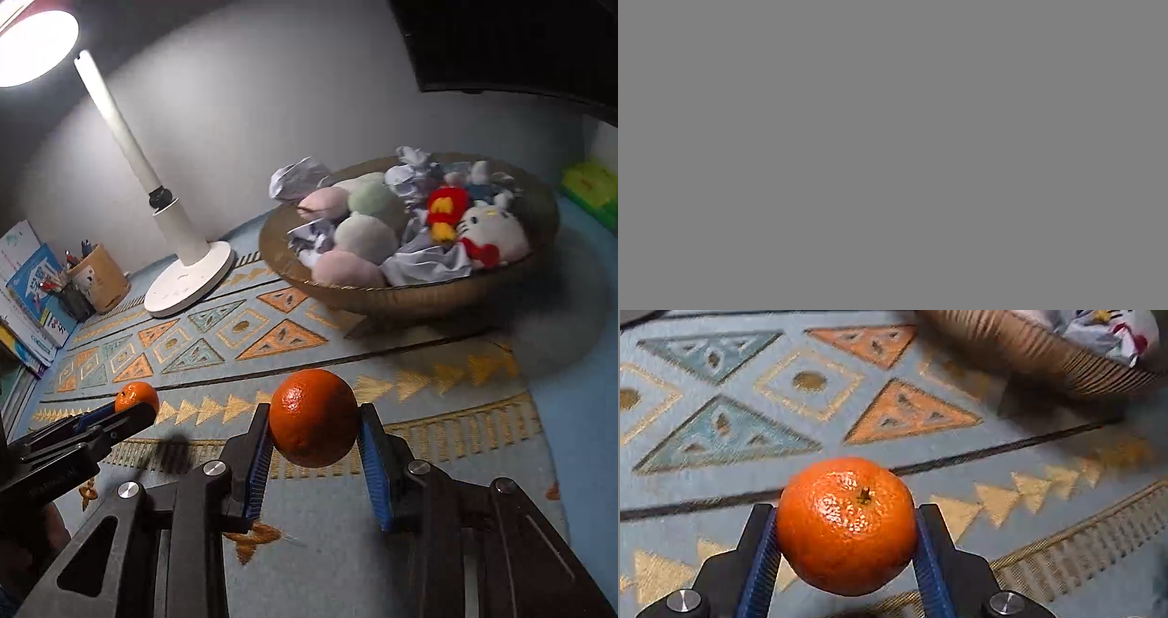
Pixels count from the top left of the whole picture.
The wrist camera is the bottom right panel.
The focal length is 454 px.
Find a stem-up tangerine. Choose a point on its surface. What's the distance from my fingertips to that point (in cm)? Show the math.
Where the fingertips would meet: pixel (842, 519), depth ≈ 13.1 cm
Stem-up tangerine: pixel (846, 526), depth ≈ 9.9 cm
Ahead = object depth - fingertip depth = 9.9 - 13.1 = -3.2 cm
Right of the fingertips ≈ 0.1 cm
Down from the fingertips ≈ -0.7 cm
Total distance = sqrt(ahead^2 + right^2 + down^2) = sqrt((-3.2)^2 + 0.1^2 + (-0.7)^2) = 3.3 cm
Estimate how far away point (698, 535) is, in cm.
16.5
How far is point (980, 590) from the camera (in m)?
0.08
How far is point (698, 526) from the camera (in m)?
0.17
